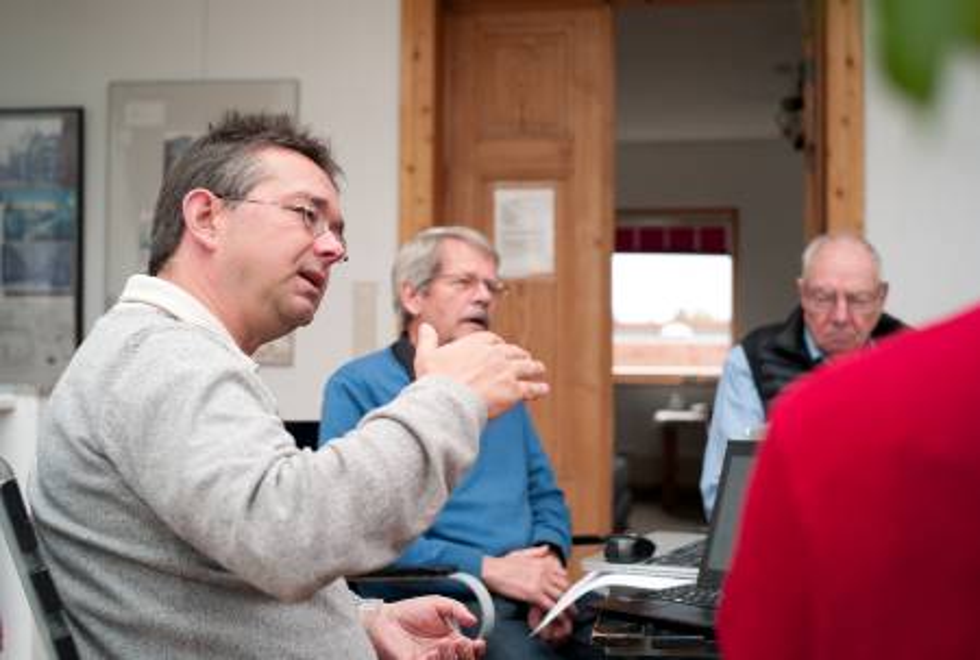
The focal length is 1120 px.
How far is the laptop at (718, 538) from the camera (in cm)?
158.3
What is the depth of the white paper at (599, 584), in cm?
164.6
